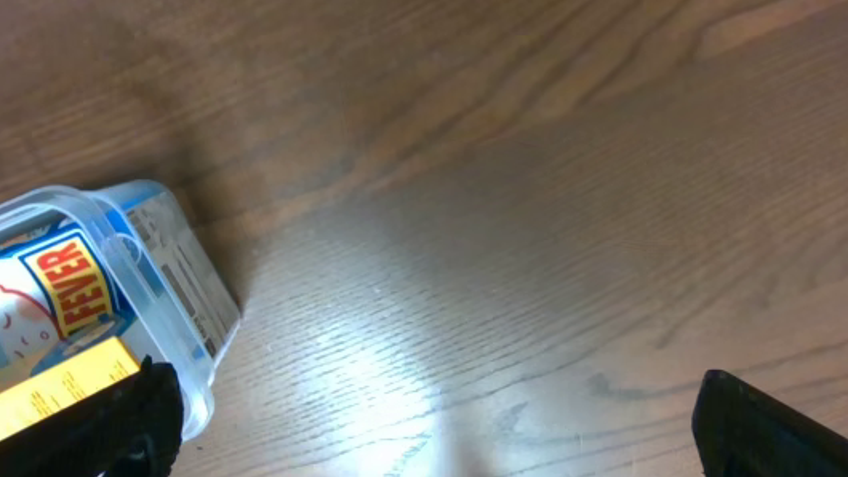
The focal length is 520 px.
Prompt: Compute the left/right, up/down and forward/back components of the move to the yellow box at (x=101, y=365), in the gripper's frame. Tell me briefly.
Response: It's 0.162m left, 0.096m down and 0.123m forward.

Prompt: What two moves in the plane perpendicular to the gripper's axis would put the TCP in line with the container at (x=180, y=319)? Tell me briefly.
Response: You'd move 0.133m left and 0.086m down.

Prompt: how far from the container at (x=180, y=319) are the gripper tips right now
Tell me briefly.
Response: Straight-line range from the fingertips to the container at (x=180, y=319): 0.216m.

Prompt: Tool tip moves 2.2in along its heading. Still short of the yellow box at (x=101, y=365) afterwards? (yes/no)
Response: Yes.

